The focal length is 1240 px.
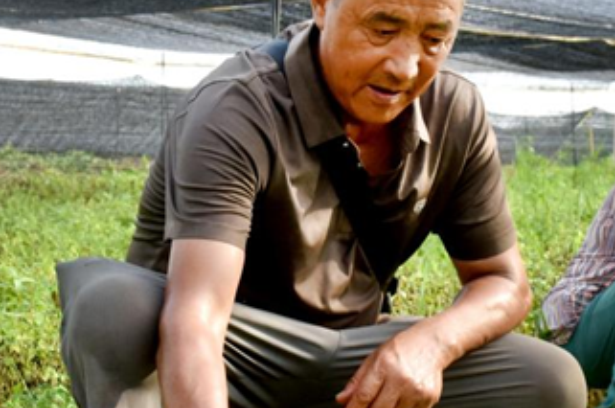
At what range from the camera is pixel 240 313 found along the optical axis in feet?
7.68

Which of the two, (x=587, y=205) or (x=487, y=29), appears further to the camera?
(x=487, y=29)

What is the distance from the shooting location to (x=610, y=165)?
39.3 ft

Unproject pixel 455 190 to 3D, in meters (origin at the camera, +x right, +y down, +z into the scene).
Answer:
(0.30, -0.03, 2.53)

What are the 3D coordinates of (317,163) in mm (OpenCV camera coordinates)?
(20, -75, 2359)

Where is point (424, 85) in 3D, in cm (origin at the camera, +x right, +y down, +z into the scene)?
(21, -22, 226)

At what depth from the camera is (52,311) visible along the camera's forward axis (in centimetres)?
440

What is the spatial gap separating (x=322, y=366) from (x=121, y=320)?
0.41m

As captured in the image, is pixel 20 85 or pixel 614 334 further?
pixel 20 85

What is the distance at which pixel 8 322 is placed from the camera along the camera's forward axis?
4185 mm

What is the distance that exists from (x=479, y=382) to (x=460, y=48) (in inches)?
455

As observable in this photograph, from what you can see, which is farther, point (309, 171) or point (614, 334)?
point (614, 334)

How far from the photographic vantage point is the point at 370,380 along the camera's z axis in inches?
87.4

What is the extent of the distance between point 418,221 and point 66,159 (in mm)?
12520

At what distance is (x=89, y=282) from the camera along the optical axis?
90.6 inches

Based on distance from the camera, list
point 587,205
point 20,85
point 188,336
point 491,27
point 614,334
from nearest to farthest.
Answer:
point 188,336 → point 614,334 → point 587,205 → point 491,27 → point 20,85

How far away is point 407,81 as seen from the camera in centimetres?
220

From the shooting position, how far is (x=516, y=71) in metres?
16.6

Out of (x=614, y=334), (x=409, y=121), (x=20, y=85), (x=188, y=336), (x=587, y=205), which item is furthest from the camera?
(x=20, y=85)

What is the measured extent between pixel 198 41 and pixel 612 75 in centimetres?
768

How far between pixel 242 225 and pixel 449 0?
531 mm

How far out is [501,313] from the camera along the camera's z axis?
2444 mm

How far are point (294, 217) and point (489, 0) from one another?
24.8 ft
